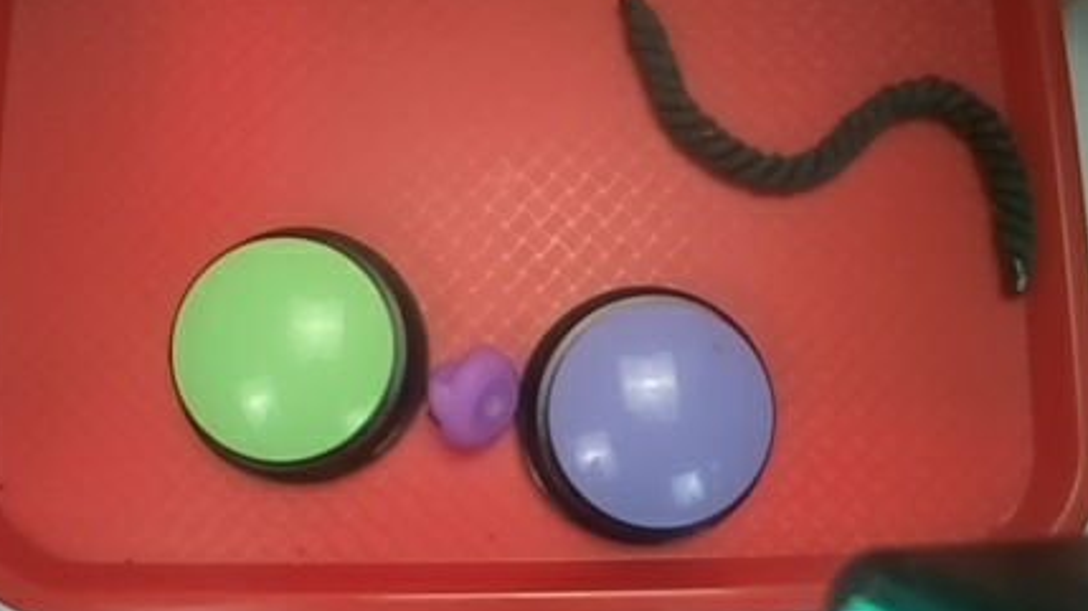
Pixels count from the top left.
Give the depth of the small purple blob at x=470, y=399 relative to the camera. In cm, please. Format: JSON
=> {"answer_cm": 30.7}
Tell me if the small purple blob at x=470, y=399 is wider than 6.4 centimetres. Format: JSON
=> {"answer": false}
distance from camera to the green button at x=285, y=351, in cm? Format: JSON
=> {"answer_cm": 29.2}
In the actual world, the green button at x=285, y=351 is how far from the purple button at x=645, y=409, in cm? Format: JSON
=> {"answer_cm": 12.6}
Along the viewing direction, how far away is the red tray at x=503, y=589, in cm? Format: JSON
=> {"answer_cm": 30.6}
